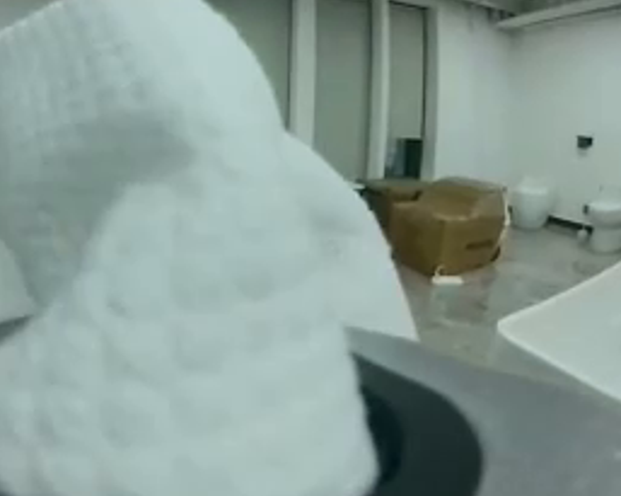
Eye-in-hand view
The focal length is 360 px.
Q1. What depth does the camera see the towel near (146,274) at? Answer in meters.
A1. Around 0.064 meters.

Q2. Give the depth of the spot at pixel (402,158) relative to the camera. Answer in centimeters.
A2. Around 454.6 centimeters.

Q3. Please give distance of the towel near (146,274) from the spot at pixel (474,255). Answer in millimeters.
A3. Around 3293 millimeters.

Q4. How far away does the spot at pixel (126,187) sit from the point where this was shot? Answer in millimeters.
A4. Around 62 millimeters.

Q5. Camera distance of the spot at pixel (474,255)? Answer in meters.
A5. Around 3.076 meters.

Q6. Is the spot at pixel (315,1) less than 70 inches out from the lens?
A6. No.

